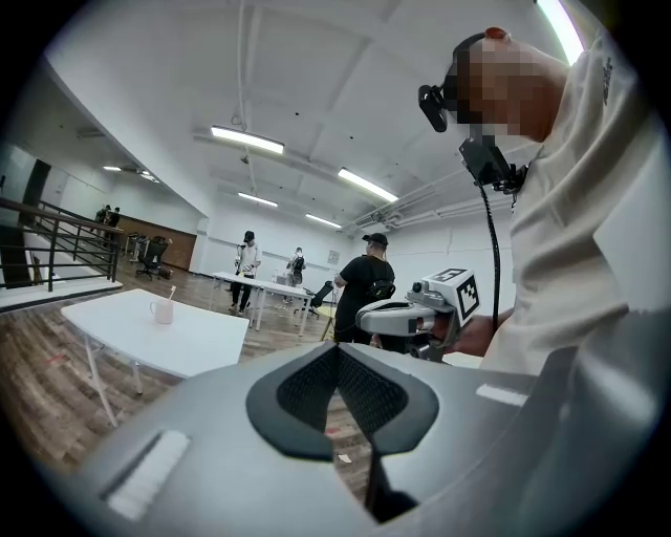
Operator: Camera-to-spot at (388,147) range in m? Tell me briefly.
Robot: I'd say 2.39 metres.
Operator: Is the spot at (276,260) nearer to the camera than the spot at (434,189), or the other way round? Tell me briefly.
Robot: The spot at (434,189) is closer.
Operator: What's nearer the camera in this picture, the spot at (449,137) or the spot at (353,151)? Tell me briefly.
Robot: The spot at (449,137) is the nearer one.
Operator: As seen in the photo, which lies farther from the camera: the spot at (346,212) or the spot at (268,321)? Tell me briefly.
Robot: Looks like the spot at (346,212).
